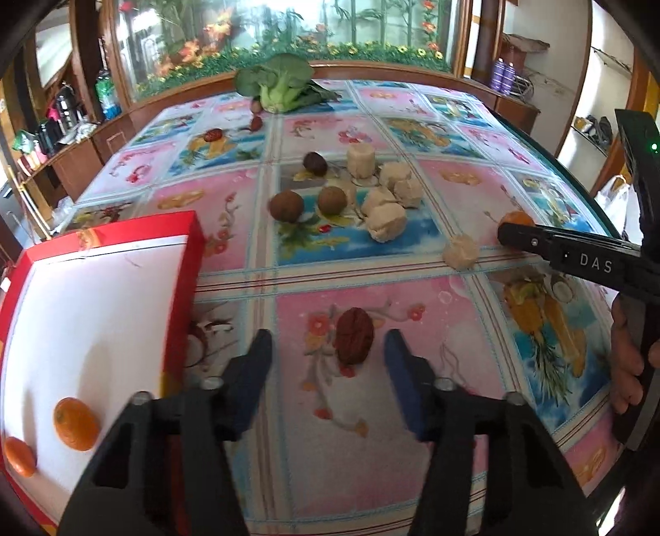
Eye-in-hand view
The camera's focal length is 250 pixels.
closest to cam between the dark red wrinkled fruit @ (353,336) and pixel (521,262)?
The dark red wrinkled fruit @ (353,336)
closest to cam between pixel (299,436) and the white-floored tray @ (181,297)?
Pixel (299,436)
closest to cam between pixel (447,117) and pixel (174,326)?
Pixel (174,326)
